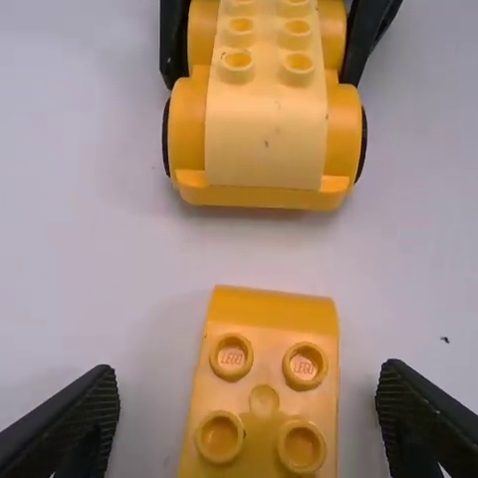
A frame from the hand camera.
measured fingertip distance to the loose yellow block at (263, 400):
0.013 metres.
